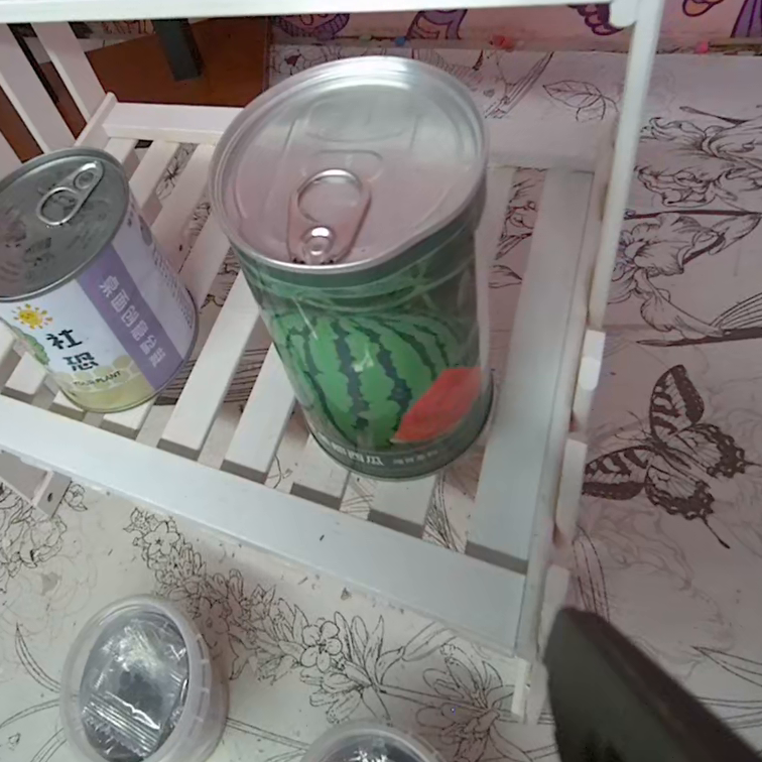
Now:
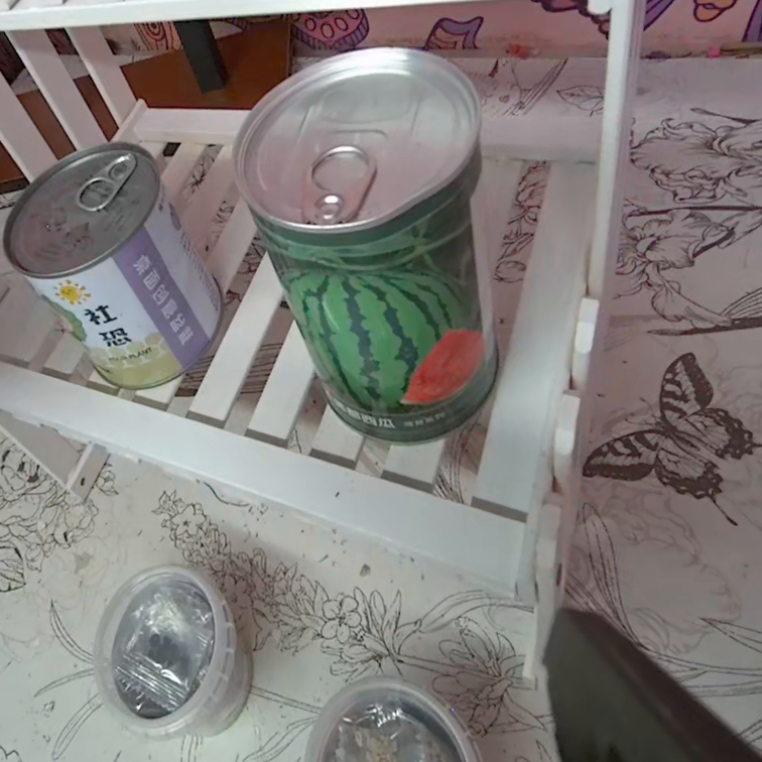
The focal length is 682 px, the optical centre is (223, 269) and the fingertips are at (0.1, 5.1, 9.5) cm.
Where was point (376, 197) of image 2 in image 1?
[370, 231]
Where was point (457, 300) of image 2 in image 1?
[455, 339]
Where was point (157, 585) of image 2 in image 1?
[128, 616]
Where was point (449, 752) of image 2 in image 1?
out of view
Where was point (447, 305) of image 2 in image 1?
[445, 345]
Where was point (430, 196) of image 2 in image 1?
[432, 233]
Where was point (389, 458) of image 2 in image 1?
[376, 495]
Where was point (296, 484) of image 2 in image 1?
[276, 525]
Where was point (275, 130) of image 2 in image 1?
[257, 145]
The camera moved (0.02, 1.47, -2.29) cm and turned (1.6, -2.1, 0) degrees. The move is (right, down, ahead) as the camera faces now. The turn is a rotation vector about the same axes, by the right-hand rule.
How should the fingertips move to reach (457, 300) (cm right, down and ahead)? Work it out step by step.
In image 1: (455, 339)
Lens distortion: small
Without the rotation = (455, 339) rotated by (-1.6, 2.1, 0) degrees = (484, 359)
Disparity in y = 359 - 300 = 59 px
Pixels from centre = 359 - 269 = 90 px
Depth = (focal length * move down - pixels from centre * move ahead) / disparity = (682 * 1.47 - 90 * (-2.29)) / 59 = (1002.54 - (-206.1)) / 59 = 1208.64 / 59 = 20.5 cm
Right of the camera = (x - centre x) * depth / focal length = (457 - 223) * 20.5 / 682 = 7.0 cm
Down from the camera = (y - centre y) * depth / focal length = (300 - 269) * 20.5 / 682 = 0.9 cm
Offset = (right, down, depth) - fingertips = (7.0, 0.9, 20.5) - (0.1, 5.1, 9.5) = (6.9, -4.2, 11.0) cm
Would closing now pinch that exact spot? no
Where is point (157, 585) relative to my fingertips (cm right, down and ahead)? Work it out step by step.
In image 1: (128, 616)
Lens distortion: small
Without the rotation = (128, 616) rotated by (-1.6, 2.1, 0) degrees = (152, 639)
Disparity in y = 639 - 585 = 54 px
Pixels from centre = 639 - 269 = 370 px
Depth = (focal length * move down - pixels from centre * move ahead) / disparity = (682 * 1.47 - 370 * (-2.29)) / 54 = (1002.54 - (-847.3)) / 54 = 1849.84 / 54 = 34.3 cm
Right of the camera ≈ -3.3 cm
Down from the camera ≈ 14.8 cm
Offset = (right, down, depth) - fingertips = (-3.3, 14.8, 34.3) - (0.1, 5.1, 9.5) = (-3.4, 9.7, 24.8) cm
Would closing now pinch that exact spot? no
